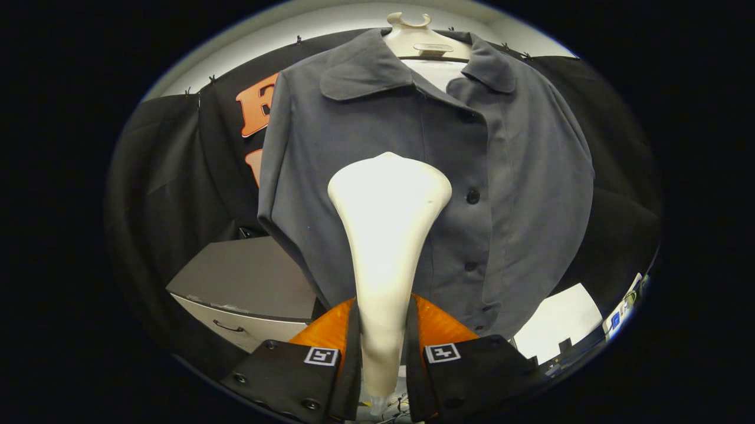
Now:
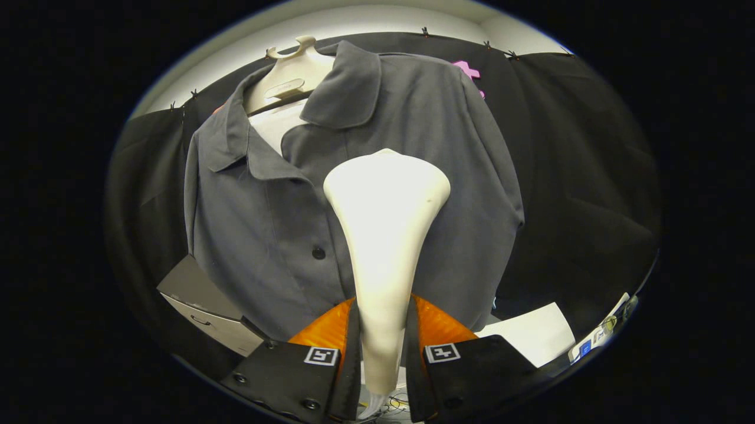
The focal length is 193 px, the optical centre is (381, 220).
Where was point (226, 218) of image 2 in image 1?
[347, 158]
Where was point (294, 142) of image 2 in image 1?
[463, 88]
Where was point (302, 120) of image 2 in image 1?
[464, 75]
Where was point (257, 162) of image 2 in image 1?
[435, 93]
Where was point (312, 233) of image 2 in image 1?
[475, 176]
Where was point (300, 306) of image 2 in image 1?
[425, 276]
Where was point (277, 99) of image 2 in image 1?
[421, 53]
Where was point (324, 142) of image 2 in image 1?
[486, 97]
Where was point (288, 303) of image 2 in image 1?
hidden
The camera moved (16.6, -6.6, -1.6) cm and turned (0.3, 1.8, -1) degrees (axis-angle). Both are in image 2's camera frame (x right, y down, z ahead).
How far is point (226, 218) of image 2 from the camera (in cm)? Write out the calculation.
Match in image 1: (347, 158)
Lens distortion: too large to triangulate
Depth by eye ≈ 19.3 cm
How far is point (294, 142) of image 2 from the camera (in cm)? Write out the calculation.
Match in image 1: (463, 88)
Lens distortion: too large to triangulate
Depth by eye ≈ 15.8 cm
